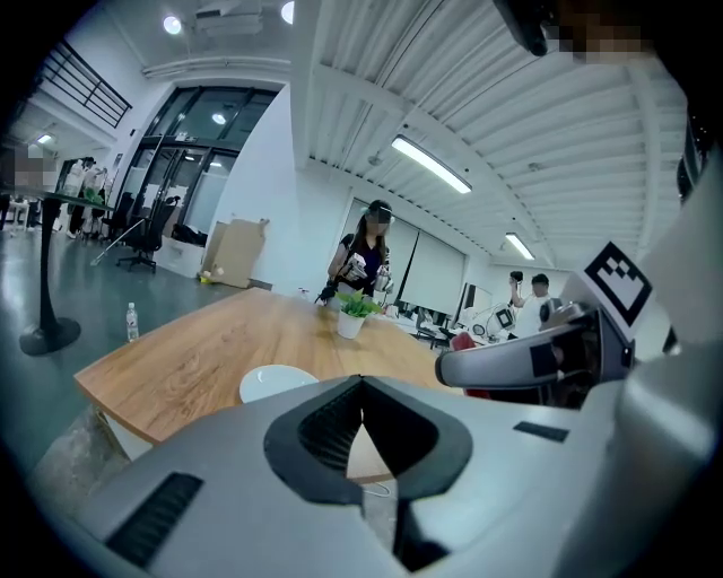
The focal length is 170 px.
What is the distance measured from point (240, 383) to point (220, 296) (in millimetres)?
2401

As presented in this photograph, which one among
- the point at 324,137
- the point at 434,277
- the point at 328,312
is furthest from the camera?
the point at 434,277

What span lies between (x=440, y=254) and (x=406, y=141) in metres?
3.030

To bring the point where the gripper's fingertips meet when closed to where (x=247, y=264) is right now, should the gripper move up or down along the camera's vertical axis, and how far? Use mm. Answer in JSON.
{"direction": "up", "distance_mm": 508}

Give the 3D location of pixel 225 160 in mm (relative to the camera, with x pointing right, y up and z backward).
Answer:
(-2841, 2725, -2477)

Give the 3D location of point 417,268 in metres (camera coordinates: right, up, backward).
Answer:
(1.320, 0.537, -3.896)

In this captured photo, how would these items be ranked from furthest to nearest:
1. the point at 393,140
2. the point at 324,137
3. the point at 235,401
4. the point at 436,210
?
the point at 436,210
the point at 324,137
the point at 393,140
the point at 235,401

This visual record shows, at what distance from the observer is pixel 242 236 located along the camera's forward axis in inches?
101.24

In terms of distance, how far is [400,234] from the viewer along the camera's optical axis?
143.43 inches

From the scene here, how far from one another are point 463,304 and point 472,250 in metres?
1.513

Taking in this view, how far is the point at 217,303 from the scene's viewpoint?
21.51 inches

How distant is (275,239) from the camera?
2.837m

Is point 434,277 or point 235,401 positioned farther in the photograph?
point 434,277

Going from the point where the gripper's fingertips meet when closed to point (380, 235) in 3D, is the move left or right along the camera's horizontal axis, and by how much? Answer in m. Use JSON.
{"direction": "right", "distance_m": 0.126}

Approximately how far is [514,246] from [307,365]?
4.830 m

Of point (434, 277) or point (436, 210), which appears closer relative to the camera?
point (436, 210)

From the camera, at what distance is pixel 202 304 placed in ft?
5.009

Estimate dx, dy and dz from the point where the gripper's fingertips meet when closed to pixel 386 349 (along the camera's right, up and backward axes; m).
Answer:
(0.098, -0.192, -0.578)

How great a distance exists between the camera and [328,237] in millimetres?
3108

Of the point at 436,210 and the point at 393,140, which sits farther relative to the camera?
the point at 436,210

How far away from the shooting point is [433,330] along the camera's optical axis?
144.59 inches

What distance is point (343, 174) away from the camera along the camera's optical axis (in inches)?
115.78

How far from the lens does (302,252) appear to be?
301.4 cm

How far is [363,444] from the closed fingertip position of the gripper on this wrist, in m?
0.221

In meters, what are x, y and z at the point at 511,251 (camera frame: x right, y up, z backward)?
(3.812, 1.013, -3.477)

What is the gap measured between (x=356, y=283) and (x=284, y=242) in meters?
2.311

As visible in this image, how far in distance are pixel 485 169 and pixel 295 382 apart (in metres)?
2.742
